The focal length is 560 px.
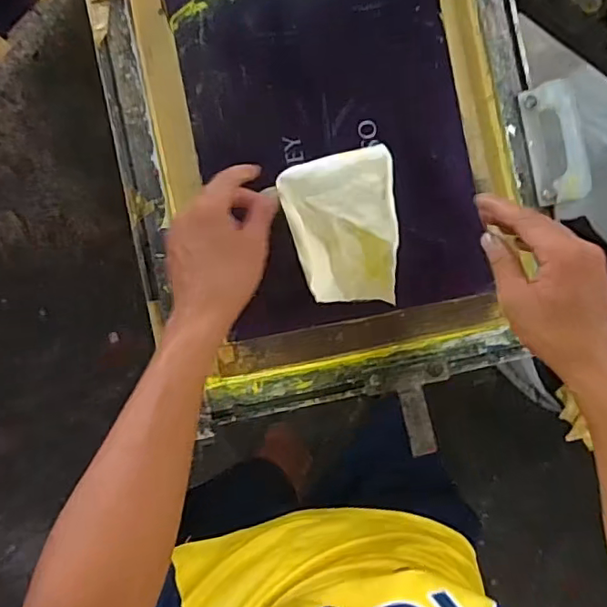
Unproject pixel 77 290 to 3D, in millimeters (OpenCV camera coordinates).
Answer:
(-524, -33, 1336)

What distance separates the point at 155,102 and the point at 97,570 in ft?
1.40

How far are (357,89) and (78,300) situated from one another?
3.221 feet

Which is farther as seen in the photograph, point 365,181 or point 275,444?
point 275,444

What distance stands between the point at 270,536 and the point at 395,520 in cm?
13.3

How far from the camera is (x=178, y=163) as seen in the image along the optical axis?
570 millimetres

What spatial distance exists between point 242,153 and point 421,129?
0.19 metres

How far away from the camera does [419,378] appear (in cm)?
56.1

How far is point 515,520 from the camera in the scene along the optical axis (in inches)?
52.67

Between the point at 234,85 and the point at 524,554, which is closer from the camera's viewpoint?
the point at 234,85

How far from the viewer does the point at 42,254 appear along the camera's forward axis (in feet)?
4.35

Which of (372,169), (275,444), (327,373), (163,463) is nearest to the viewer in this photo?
(163,463)

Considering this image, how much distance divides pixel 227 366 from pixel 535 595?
1.13m

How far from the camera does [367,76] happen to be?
1.891 feet

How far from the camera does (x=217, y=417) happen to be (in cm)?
56.5

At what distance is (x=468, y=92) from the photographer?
571 mm

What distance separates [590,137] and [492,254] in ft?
1.64

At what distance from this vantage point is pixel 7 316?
1317mm

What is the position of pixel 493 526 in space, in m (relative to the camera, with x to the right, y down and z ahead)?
(0.458, 0.532, 1.353)

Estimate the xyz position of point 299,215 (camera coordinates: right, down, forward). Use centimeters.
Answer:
(-0.3, -8.4, 52.2)

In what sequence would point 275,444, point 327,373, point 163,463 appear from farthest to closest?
point 275,444 > point 327,373 > point 163,463

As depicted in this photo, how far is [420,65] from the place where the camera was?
576 millimetres

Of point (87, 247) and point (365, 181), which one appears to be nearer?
point (365, 181)
